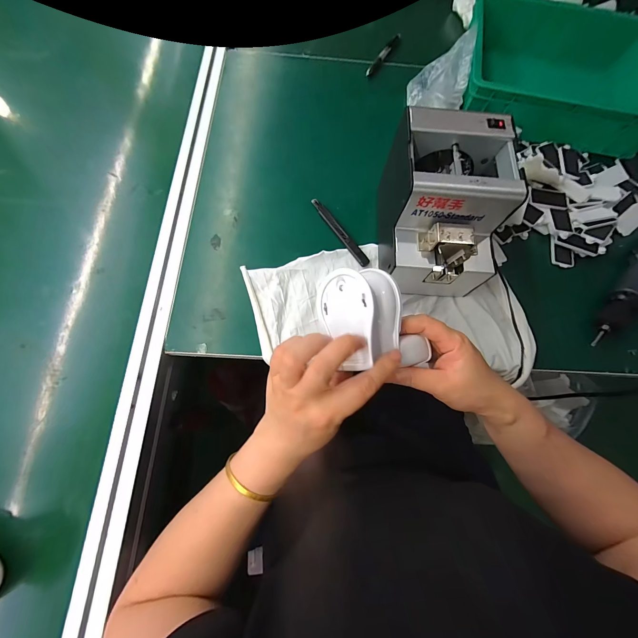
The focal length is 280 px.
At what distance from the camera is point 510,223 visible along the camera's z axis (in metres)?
0.439

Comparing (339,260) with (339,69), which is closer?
(339,260)

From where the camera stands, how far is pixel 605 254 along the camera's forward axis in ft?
1.385

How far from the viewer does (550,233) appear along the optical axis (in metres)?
0.441

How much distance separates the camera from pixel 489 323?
39.7 cm

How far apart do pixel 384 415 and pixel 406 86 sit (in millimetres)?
630

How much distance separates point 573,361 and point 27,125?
6.380 feet

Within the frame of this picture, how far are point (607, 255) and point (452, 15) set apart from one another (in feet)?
2.034

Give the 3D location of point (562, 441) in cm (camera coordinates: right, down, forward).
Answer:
(24.0, 12.1, 27.8)

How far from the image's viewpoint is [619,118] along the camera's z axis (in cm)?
44.9

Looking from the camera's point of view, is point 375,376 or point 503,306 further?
point 503,306

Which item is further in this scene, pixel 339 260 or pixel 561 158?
pixel 561 158

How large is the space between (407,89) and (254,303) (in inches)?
19.81

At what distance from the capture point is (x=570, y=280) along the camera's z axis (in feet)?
1.381

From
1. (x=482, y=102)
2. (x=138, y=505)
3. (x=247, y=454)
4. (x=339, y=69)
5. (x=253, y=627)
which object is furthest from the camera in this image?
(x=339, y=69)

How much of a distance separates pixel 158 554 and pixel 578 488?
15.78 inches

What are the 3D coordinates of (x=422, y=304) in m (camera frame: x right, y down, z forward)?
(0.149, -0.020, 0.407)

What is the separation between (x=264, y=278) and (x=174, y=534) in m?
0.304

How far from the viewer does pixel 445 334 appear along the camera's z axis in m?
0.274

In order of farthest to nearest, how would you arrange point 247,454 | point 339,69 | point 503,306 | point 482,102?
point 339,69 > point 482,102 > point 503,306 > point 247,454

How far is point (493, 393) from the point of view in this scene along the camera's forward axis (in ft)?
0.904

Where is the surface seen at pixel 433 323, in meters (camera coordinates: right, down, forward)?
(0.112, 0.004, 0.274)

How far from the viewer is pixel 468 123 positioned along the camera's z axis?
1.081 feet
